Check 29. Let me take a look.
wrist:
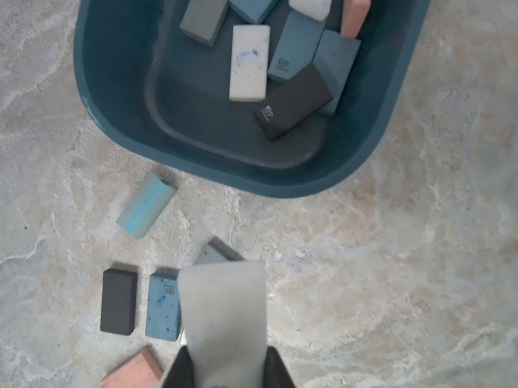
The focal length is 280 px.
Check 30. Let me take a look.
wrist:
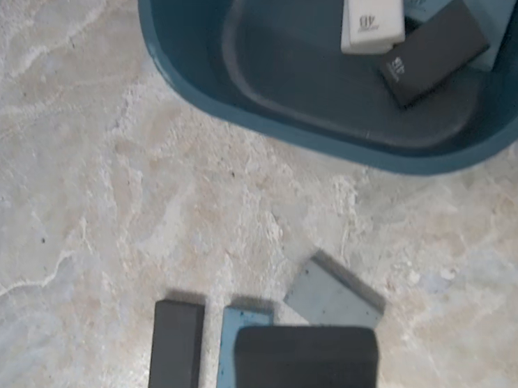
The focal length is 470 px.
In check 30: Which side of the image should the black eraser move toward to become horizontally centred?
Left
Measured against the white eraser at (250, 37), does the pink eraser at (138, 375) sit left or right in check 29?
Left
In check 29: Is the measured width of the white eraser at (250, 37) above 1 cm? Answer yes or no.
Yes
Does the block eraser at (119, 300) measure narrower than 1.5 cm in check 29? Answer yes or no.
No
